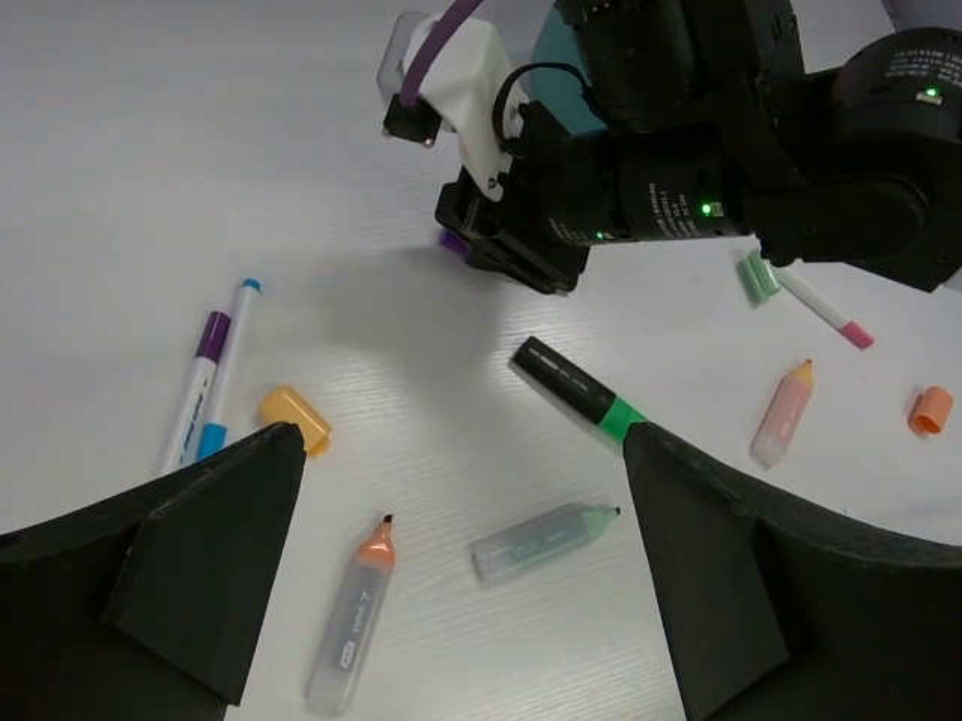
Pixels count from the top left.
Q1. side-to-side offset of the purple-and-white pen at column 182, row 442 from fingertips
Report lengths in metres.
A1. left 0.158

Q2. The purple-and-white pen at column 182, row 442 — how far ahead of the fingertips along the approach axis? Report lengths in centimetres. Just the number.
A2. 8.8

